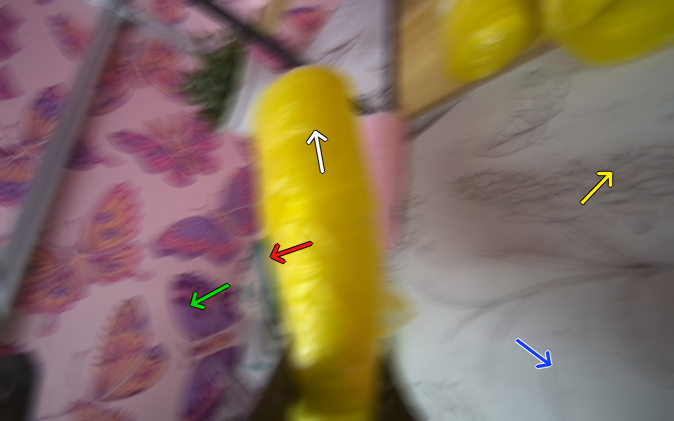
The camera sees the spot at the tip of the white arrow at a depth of 0.09m.
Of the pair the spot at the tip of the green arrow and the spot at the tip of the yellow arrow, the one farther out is the spot at the tip of the green arrow.
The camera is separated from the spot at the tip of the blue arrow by 0.14m.
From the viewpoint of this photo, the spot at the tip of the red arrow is 0.08m away.
